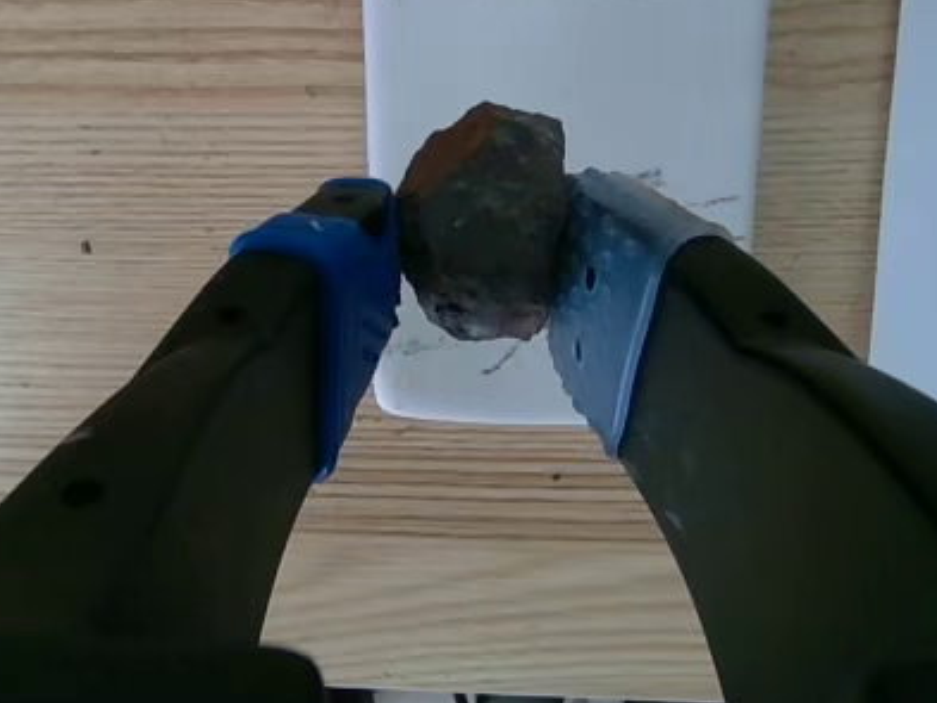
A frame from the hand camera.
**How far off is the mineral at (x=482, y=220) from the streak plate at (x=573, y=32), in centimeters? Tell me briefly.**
Straight line: 3.7 cm.

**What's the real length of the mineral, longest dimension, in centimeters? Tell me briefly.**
About 3.3 cm, I think.

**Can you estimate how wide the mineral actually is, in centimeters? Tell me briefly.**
Somewhere near 2.3 cm.

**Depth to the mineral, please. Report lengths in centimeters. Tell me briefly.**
Estimated at 12.5 cm.

